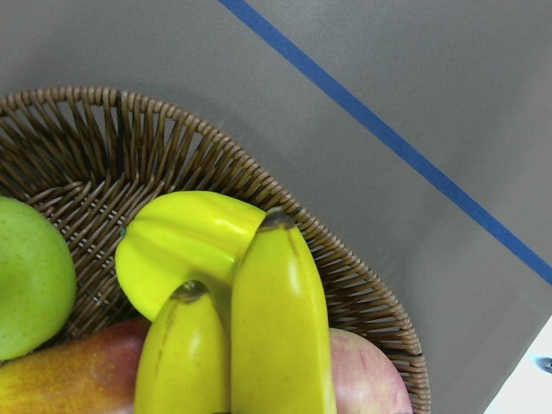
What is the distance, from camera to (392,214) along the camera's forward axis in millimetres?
256

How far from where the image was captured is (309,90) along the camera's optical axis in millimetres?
243

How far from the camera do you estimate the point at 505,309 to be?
0.273 metres

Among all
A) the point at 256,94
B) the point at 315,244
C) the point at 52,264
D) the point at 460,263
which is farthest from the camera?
the point at 460,263

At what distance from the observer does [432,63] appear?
0.829 feet

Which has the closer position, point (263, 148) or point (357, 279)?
point (357, 279)

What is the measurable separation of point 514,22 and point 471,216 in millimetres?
125

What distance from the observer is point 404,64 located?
250 mm

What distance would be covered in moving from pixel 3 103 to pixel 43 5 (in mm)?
70

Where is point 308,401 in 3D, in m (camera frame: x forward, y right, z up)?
(0.128, 0.010, -0.061)

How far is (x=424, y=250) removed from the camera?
26.2 cm

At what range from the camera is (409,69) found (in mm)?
251

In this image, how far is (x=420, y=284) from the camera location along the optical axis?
26.3 cm

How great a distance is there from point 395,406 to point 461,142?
0.547ft

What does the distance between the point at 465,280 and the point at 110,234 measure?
0.219m

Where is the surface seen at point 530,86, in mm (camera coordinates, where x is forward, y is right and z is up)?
(263, 162, 77)

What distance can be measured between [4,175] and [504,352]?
31.8 centimetres

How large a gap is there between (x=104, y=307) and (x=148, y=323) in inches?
1.82

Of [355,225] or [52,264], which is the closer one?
[52,264]

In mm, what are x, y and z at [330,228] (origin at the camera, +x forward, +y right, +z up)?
(252, 33, -13)

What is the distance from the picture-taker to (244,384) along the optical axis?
0.448 feet

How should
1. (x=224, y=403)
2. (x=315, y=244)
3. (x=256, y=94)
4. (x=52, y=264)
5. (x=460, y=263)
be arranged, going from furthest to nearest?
(x=460, y=263), (x=256, y=94), (x=315, y=244), (x=52, y=264), (x=224, y=403)

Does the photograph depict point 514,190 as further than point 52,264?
Yes
